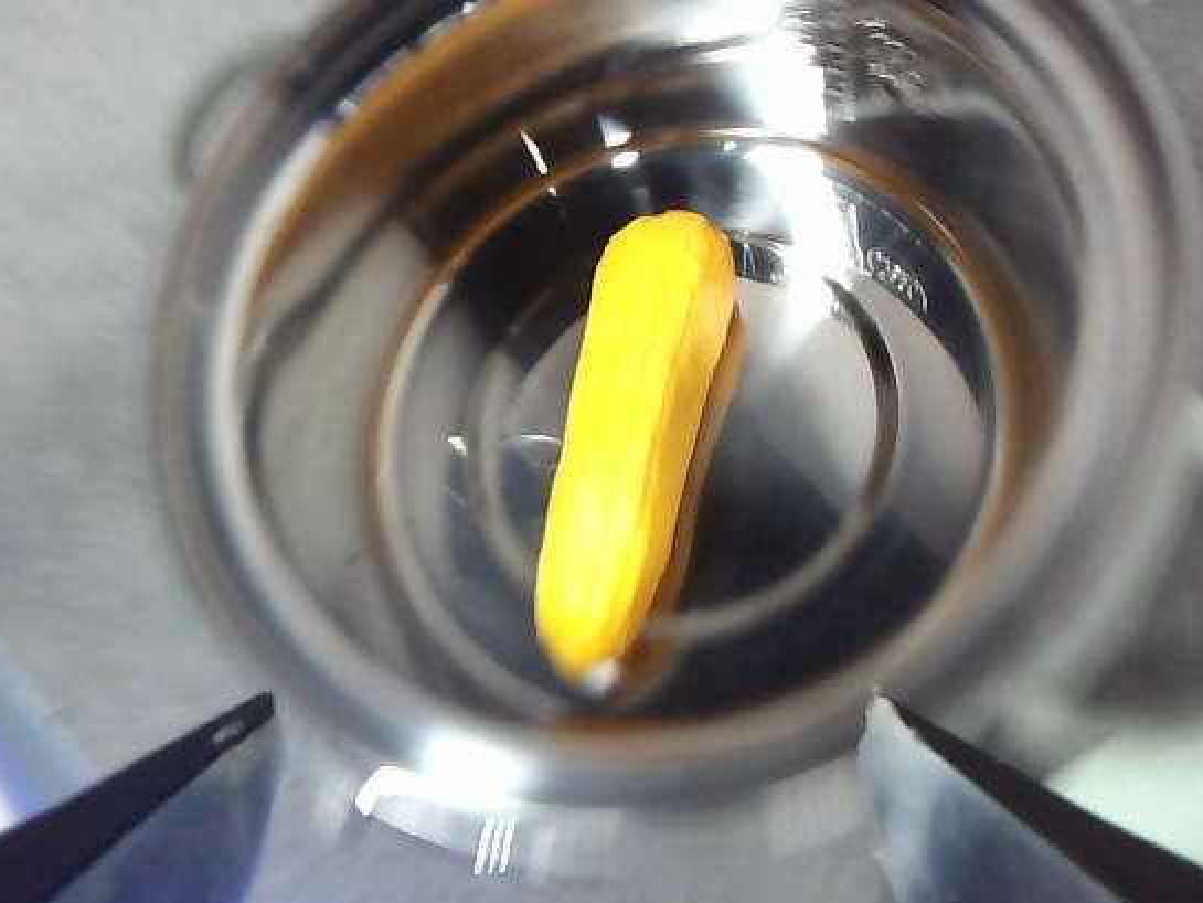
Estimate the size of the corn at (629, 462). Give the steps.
Actual size ≈ 13.4 cm
Edge pixels: (586, 678), (681, 211)
Size in the image = √((681 − 586)² + (678 − 211)²) = 477 px
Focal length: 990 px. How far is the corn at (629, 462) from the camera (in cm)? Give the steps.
Depth = focal length × actual size ÷ size in the image = 990 × 13.4 ÷ 477 = 27.8 cm
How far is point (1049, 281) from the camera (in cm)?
23.0
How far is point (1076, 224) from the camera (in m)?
0.22
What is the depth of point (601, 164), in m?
0.30
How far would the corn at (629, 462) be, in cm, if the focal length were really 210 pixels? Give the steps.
Depth = focal length × actual size ÷ size in the image = 210 × 13.4 ÷ 477 = 5.9 cm
